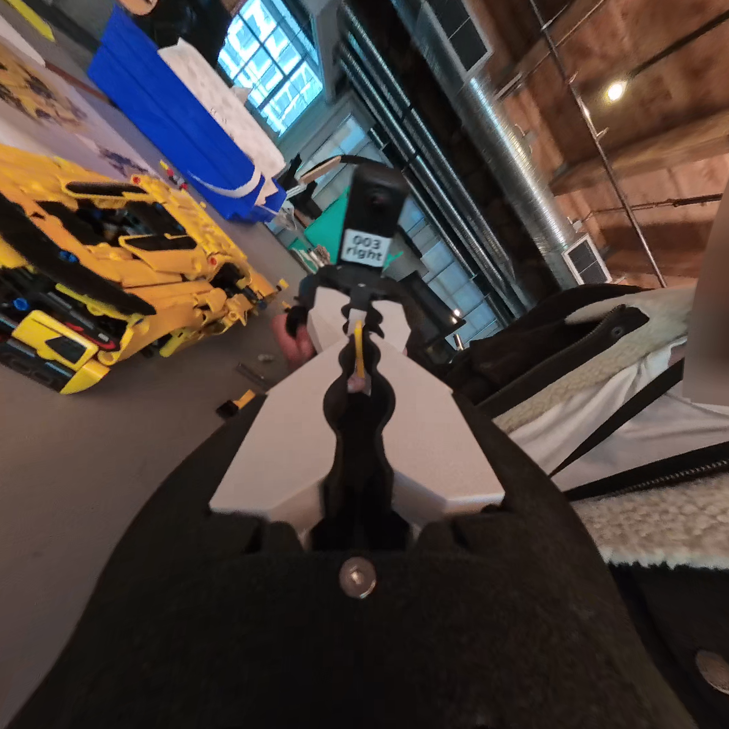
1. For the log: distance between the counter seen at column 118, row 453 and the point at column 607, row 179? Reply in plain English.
In the real scene, the counter seen at column 118, row 453 and the point at column 607, row 179 are separated by 414.4 centimetres, point to point.
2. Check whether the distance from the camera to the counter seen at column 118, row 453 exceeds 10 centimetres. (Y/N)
Y
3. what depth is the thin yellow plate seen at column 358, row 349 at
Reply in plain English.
The depth of the thin yellow plate seen at column 358, row 349 is 13.3 centimetres.
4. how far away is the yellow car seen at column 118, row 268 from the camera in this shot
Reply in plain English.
Along the camera's viewing axis, the yellow car seen at column 118, row 268 is 14.3 centimetres out.
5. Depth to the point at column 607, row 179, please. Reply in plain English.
The distance from the camera to the point at column 607, row 179 is 294.3 centimetres.
